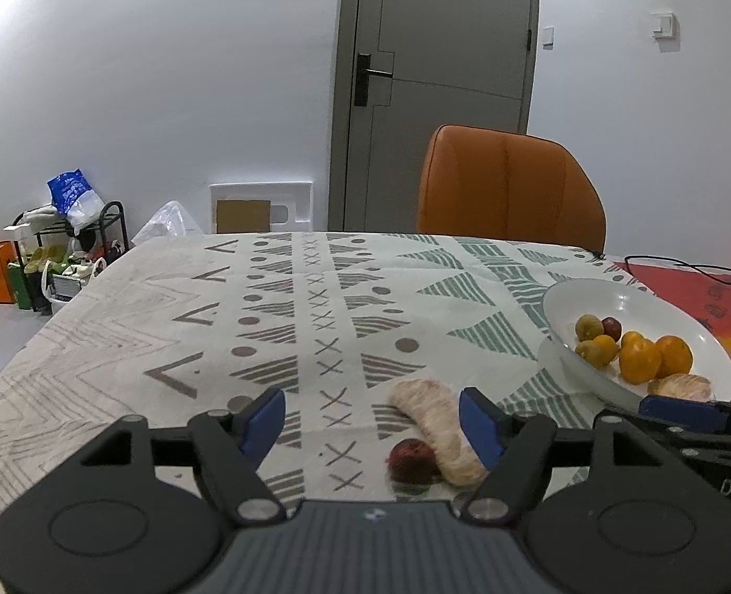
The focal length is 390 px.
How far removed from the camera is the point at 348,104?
149.8cm

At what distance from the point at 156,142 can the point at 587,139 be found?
1754 mm

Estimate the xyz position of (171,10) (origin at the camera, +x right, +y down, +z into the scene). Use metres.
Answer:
(-0.836, -1.224, 1.184)

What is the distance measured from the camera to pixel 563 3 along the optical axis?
1122 millimetres

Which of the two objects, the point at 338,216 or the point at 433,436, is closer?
the point at 433,436

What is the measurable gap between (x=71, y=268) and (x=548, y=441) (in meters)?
1.793

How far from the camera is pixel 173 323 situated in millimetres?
312

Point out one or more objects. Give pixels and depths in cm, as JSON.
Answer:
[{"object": "patterned tablecloth", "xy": [168, 330], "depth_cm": 30.3}, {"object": "small dark red fruit", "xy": [412, 460], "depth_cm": 19.4}, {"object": "peeled pomelo-looking segment", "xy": [438, 427], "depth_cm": 22.1}]

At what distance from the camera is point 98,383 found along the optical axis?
0.233 m

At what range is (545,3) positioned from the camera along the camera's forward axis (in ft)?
4.075

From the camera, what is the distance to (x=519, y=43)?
1403mm

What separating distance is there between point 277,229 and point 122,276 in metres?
1.328

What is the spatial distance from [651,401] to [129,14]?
2.029m

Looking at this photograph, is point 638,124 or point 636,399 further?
point 638,124

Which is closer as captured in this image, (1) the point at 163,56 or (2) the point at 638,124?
(2) the point at 638,124

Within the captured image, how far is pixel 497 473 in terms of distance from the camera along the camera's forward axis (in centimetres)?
7.0

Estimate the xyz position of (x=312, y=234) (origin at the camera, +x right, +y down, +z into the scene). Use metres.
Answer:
(-0.071, -0.083, 0.520)

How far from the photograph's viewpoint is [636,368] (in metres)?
0.255
